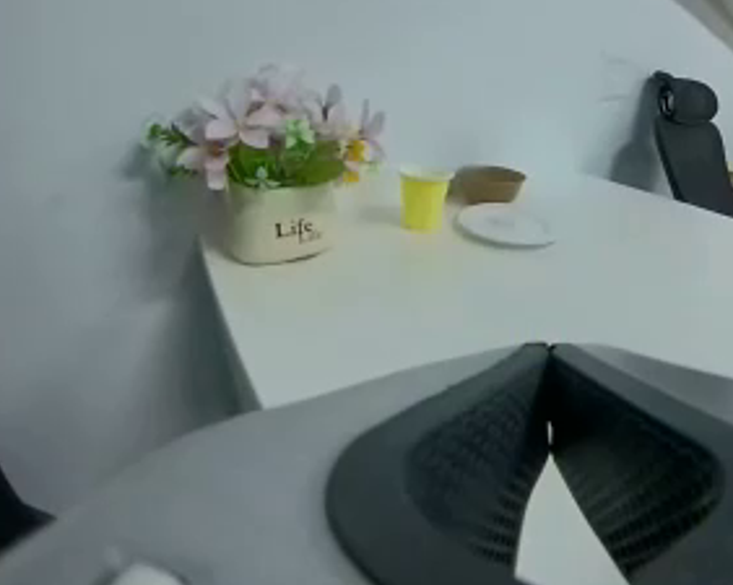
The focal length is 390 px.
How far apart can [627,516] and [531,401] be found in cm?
3.8

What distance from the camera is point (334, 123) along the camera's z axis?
40.1 cm

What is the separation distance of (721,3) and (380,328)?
1940mm

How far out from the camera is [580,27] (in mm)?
616

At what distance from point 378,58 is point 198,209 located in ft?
0.99

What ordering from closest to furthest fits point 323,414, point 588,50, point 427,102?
point 323,414 < point 427,102 < point 588,50

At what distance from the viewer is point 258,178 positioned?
40.3 cm

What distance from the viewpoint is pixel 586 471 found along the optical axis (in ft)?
0.31

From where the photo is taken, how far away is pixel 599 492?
0.297 feet

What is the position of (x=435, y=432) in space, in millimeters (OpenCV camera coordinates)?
(12, 27, 79)

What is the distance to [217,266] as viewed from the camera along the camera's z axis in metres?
0.44

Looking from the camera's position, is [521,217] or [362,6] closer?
[362,6]

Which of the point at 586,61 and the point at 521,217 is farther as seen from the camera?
the point at 586,61

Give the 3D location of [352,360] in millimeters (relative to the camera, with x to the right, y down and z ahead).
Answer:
(-11, 51, 325)

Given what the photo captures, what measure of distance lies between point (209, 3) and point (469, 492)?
504 mm

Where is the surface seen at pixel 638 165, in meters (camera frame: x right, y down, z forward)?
(0.833, -0.368, 0.983)

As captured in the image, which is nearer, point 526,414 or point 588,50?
point 526,414

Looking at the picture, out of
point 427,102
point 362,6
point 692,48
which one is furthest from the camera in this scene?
point 692,48

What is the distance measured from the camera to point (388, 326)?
1.178ft

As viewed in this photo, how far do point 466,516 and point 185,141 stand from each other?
40.7 centimetres

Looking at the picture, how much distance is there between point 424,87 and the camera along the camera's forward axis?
0.55 metres

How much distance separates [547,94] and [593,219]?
1.029 feet

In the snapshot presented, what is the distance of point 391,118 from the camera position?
0.55 meters
